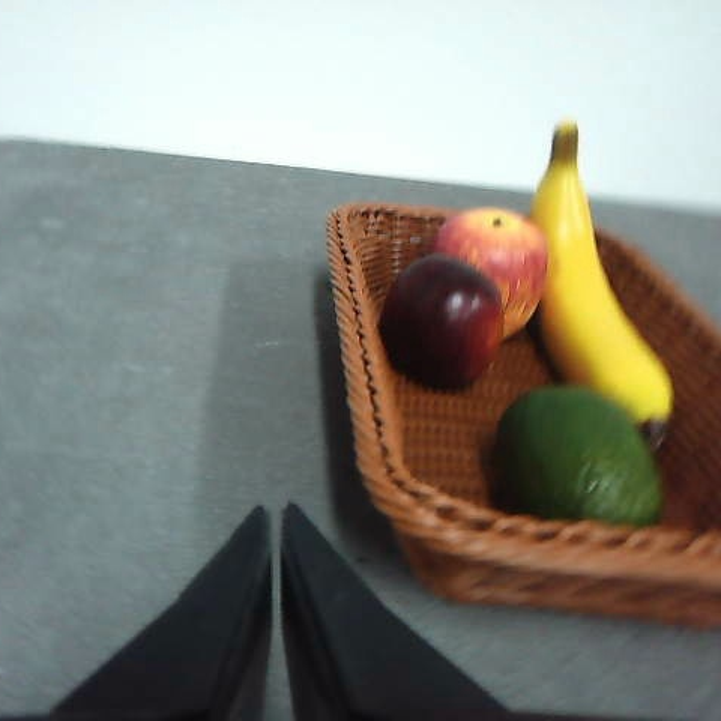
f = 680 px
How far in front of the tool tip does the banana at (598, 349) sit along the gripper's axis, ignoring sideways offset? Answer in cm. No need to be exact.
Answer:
22 centimetres.
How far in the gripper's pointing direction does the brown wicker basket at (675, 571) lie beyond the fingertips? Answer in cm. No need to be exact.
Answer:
7 centimetres.
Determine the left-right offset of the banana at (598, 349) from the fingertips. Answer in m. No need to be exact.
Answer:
0.16 metres right.
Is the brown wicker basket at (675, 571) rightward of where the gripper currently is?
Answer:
Yes.
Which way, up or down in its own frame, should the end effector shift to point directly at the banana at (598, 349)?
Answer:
Down.
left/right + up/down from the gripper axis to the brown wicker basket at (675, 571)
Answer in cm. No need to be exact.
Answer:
12 centimetres right / 6 centimetres down.
